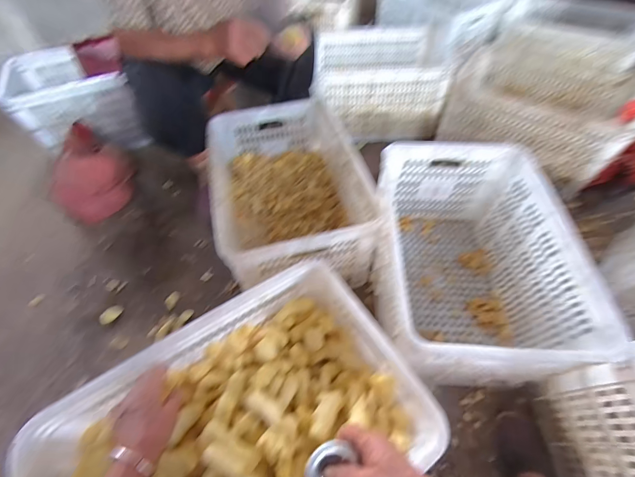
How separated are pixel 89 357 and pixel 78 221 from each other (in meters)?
0.46

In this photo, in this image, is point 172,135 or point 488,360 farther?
point 172,135

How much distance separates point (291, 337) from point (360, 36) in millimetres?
1232

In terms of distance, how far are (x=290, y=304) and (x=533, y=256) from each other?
0.57 metres

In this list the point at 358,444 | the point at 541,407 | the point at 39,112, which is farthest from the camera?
the point at 39,112

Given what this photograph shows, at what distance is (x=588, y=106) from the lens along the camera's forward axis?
1.02 meters

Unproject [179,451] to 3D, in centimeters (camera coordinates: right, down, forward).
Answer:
(-21.2, 32.7, 44.2)

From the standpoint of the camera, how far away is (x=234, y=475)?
398 millimetres

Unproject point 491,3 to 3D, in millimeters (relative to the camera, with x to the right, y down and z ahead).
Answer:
(870, -1173, 1436)

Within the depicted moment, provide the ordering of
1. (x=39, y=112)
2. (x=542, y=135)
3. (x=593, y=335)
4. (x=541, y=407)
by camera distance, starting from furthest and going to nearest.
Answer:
(x=39, y=112)
(x=542, y=135)
(x=541, y=407)
(x=593, y=335)

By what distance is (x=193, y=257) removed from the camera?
89.0 centimetres

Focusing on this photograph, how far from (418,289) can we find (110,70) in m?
1.39

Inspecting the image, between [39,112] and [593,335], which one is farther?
[39,112]

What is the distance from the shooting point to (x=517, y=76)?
1096 mm

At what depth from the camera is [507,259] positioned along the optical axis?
2.503 feet

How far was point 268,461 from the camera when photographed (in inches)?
16.51

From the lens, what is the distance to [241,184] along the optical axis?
0.87 meters

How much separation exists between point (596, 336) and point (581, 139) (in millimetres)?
646

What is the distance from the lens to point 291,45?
63.3 cm

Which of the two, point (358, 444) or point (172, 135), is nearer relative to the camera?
point (358, 444)

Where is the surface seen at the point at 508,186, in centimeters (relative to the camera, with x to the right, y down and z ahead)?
(50.5, -13.7, 76.2)

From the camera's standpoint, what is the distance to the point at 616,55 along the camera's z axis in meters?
1.17

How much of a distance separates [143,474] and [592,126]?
4.107ft
